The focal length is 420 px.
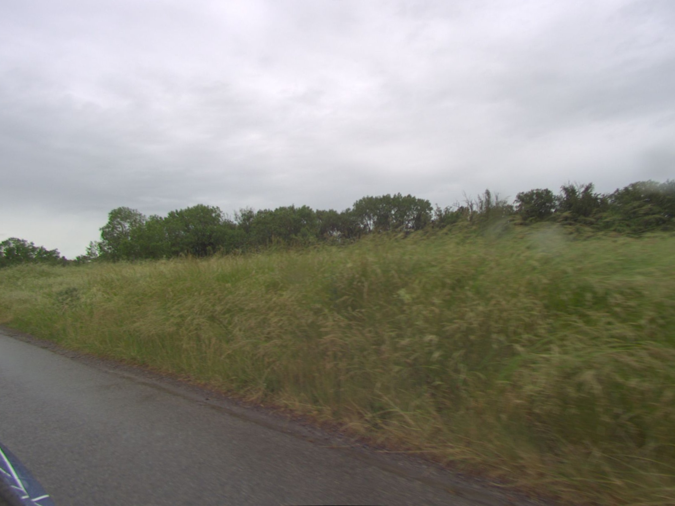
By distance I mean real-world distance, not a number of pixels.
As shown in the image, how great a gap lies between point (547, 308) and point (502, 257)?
5.62 feet

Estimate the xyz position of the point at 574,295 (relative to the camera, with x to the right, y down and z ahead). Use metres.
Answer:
(2.19, 0.38, 3.87)

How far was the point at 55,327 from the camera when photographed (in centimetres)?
922

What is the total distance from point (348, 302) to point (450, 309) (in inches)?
55.7

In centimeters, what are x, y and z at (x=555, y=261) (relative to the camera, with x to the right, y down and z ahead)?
(225, 8, 433)

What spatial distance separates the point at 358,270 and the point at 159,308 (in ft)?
11.6

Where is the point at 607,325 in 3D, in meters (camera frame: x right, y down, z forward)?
(2.31, 0.60, 3.59)

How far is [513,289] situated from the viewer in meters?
4.00

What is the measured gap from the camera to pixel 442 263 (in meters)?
5.27

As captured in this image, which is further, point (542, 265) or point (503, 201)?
point (503, 201)

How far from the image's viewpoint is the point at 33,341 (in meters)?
8.76

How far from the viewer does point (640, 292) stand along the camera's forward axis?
362 centimetres

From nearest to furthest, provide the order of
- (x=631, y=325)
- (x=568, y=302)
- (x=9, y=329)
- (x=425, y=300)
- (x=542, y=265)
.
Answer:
(x=631, y=325), (x=568, y=302), (x=542, y=265), (x=425, y=300), (x=9, y=329)

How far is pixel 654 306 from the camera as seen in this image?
3.07 meters

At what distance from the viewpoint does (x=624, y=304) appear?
3391 mm

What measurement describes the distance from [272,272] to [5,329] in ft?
26.3

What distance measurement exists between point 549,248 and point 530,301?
1.41 meters

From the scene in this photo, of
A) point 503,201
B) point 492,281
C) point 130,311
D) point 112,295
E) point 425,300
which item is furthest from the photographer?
point 112,295

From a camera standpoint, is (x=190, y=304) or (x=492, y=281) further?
(x=190, y=304)

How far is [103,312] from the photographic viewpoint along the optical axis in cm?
738

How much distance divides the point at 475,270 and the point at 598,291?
135 cm

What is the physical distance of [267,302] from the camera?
6.64 meters

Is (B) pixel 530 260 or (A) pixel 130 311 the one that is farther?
(A) pixel 130 311
